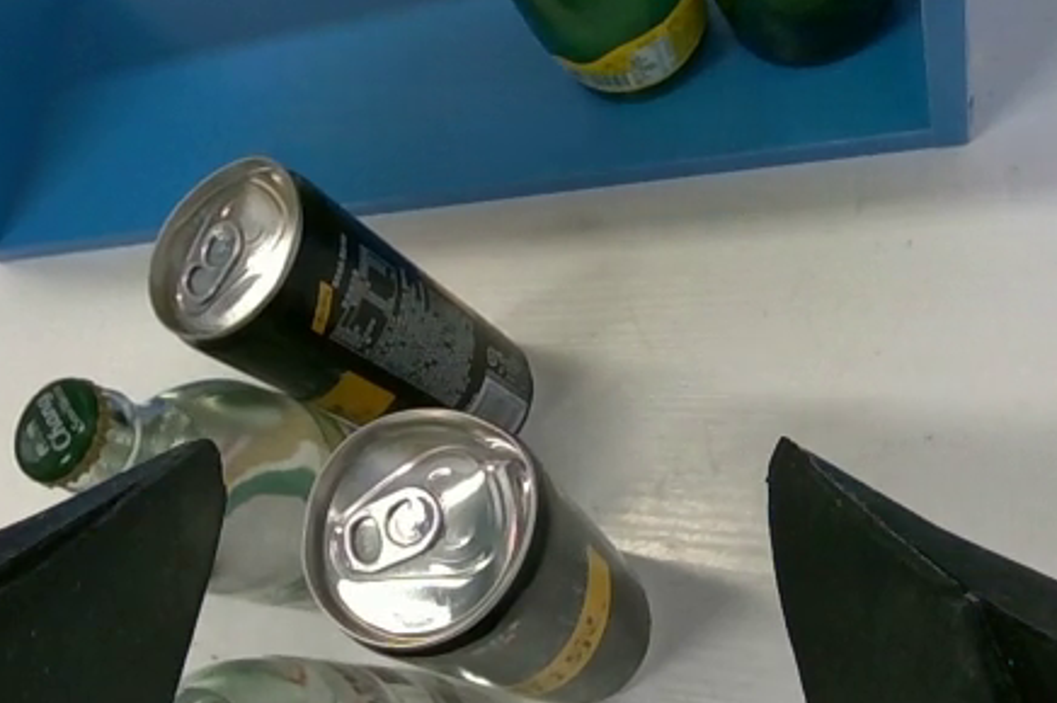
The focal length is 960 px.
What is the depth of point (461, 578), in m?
0.200
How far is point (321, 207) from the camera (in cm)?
26.0
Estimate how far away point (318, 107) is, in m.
0.463
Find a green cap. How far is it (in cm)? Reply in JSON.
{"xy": [64, 423], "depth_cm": 23.3}
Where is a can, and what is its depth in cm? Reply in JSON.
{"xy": [270, 277], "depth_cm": 24.9}
